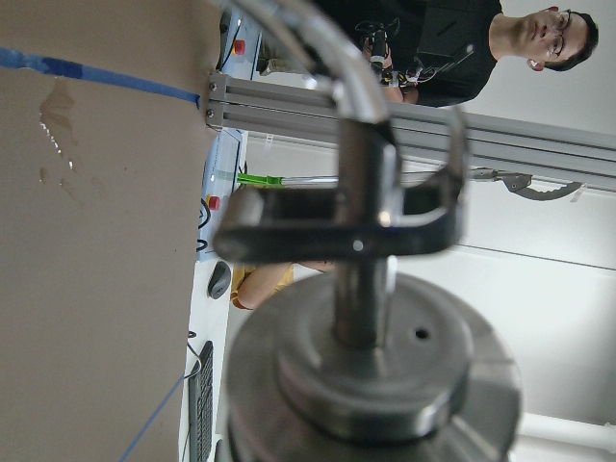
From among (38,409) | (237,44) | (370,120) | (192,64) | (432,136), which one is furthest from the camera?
(237,44)

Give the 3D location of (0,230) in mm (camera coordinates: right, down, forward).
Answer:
(-180, 1, 258)

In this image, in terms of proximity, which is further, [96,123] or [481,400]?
[96,123]

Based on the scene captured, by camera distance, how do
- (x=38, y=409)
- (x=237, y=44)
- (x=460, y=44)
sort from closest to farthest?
(x=38, y=409)
(x=237, y=44)
(x=460, y=44)

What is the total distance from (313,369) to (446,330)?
0.04m

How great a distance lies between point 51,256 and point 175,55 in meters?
0.25

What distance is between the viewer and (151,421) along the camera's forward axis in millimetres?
567

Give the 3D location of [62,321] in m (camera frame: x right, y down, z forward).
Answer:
(-0.186, 0.070, 0.335)

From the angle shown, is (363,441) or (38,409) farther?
(38,409)

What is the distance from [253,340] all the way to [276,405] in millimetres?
26

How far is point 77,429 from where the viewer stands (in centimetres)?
38.3

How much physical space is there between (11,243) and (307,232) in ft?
0.75

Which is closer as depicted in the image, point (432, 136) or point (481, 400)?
point (481, 400)

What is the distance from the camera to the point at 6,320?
0.28 meters

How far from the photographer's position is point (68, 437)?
37.0cm

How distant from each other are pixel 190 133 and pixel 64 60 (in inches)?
9.63

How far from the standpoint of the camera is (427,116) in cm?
53.6

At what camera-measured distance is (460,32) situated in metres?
1.36

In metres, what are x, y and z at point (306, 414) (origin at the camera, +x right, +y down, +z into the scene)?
(-0.001, 0.052, 0.124)

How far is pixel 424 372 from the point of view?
12.9 centimetres

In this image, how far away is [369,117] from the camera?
0.12 m

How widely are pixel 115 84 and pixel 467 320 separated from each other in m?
0.33

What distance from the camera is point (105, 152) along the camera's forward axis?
1.167 feet
